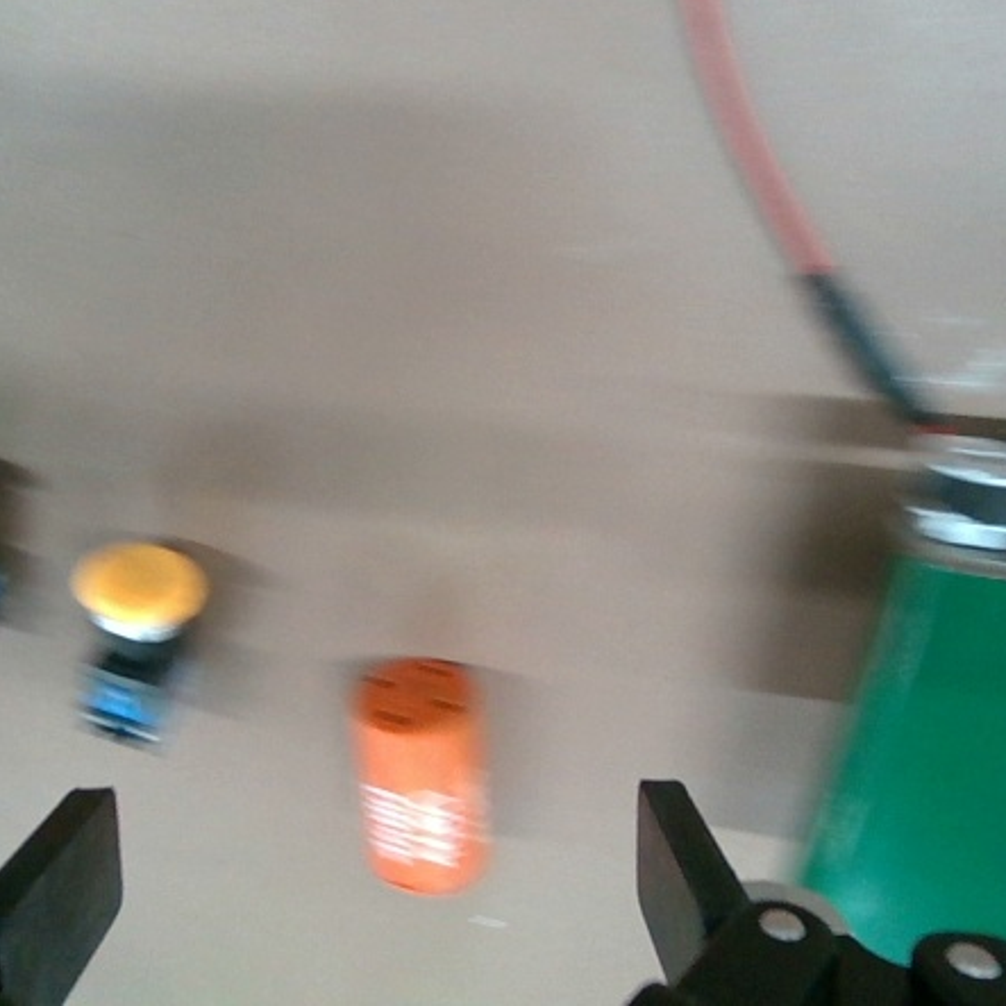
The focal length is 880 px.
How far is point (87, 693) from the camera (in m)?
0.332
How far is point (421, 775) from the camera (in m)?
0.313
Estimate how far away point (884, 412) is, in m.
0.275
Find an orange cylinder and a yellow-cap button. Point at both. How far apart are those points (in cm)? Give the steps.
Orange cylinder: at (418, 705), depth ~ 32.0 cm
Yellow-cap button: at (126, 584), depth ~ 31.1 cm
Difference across the image ~ 11.3 cm
Depth difference = 32.0 - 31.1 = 0.9 cm
Straight-line distance = sqrt(difference across the image**2 + depth difference**2) = sqrt(11.3**2 + 0.9**2) = 11.3 cm
